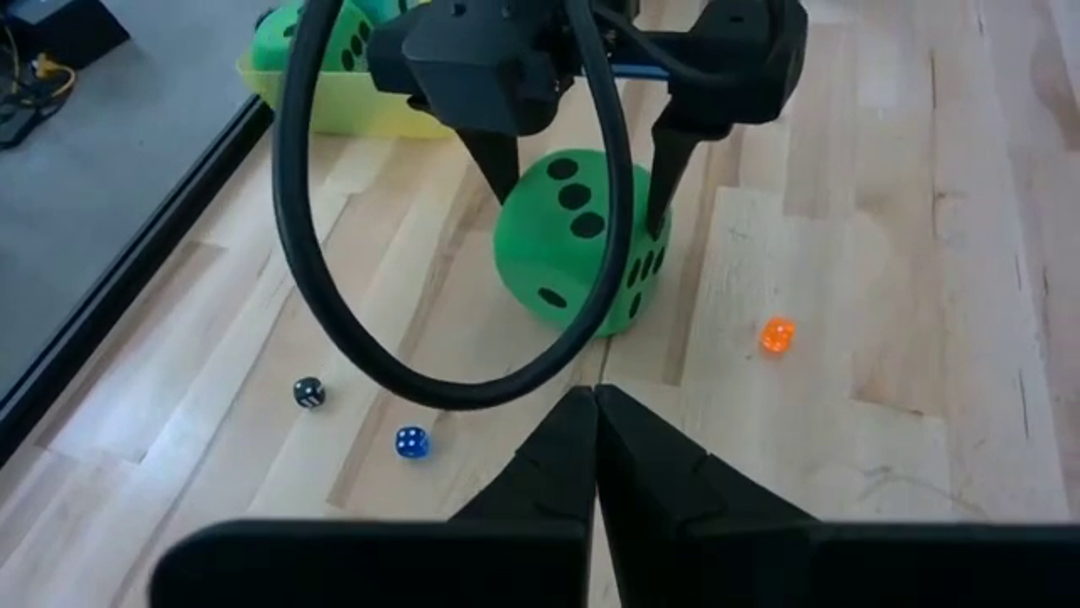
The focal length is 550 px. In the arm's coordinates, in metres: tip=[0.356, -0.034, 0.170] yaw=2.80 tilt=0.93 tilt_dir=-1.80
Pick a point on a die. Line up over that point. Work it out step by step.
Die: pixel (581, 237)
Spot straight below the gripper: (624, 555)
Error right in the picture ≈ -0.008 m
Error up in the picture ≈ 0.134 m
Picture right, in the arm's axes = (cos(yaw), sin(yaw)) = (cos(2.80), sin(2.80)) = (-0.942, 0.335)
Picture up, in the arm's axes = (-sin(yaw), cos(yaw)) = (-0.335, -0.942)
Move = error right × picture right + error up × picture up = -0.008 × (-0.942, 0.335) + 0.134 × (-0.335, -0.942) = (-0.037, -0.129) m
Goal = tip + move = (0.356, -0.034) + (-0.037, -0.129) = (0.319, -0.163) m
Distance to move = √((-0.037)² + (-0.129)²) = 0.134 m
Lined up already (within 0.02 m)? 0.134 ≥ 0.02, so no
